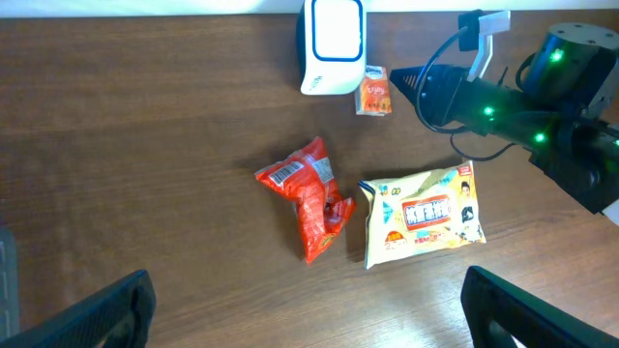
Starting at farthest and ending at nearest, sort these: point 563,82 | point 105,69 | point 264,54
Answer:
1. point 264,54
2. point 105,69
3. point 563,82

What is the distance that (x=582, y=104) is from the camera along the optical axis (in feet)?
0.979

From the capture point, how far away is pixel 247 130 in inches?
17.73

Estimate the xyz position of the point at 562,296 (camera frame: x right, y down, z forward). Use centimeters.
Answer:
(45.4, 22.0, 56.1)

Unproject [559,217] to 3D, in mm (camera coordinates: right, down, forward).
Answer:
(473, 80, 592)

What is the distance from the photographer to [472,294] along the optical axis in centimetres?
9.0

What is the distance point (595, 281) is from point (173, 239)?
74.9cm

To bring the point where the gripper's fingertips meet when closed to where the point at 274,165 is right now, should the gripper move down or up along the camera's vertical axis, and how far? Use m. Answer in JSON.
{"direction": "up", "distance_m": 0.046}

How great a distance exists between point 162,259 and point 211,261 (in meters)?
0.059

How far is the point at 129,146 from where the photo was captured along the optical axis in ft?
1.328

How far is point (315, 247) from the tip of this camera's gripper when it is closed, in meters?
0.326

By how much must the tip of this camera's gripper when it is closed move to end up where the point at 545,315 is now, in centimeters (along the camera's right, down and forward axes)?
(5.2, -0.3, -2.8)

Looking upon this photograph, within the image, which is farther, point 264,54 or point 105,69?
point 264,54

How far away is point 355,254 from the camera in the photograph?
46.6 centimetres

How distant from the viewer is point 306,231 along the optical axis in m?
0.405

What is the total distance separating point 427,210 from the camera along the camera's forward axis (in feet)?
1.530

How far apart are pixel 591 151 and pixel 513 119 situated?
0.257 feet

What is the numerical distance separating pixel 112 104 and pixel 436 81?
0.418 meters

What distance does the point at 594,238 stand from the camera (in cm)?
60.7

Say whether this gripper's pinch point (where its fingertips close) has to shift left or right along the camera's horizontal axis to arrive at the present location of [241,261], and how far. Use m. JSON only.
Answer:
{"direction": "left", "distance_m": 0.093}

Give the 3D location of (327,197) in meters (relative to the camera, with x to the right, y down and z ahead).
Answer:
(0.022, 0.031, 0.426)

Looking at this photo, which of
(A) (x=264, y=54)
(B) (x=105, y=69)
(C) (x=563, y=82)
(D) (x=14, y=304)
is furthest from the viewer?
(A) (x=264, y=54)

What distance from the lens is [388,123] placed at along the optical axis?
1.697 feet

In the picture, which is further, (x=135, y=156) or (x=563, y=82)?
(x=135, y=156)

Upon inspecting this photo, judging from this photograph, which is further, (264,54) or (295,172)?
(264,54)

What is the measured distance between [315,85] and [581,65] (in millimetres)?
300

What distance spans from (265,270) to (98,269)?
0.202 m
